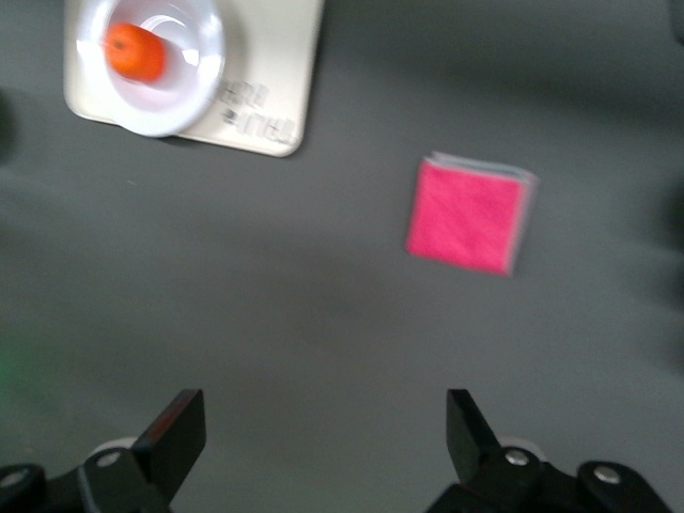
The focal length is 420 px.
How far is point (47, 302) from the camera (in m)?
0.714
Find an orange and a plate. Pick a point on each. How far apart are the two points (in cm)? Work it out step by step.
Orange: pixel (134, 52), depth ~ 51.8 cm
Plate: pixel (157, 109), depth ~ 57.9 cm
Offset in the image plane ~ 5.0 cm
Depth offset = 57.9 - 51.8 = 6.1 cm
Distance = sqrt(offset in the image plane**2 + depth offset**2) = sqrt(5.0**2 + 6.1**2) = 7.9 cm
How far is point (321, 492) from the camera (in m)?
0.626
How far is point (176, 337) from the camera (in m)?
0.647
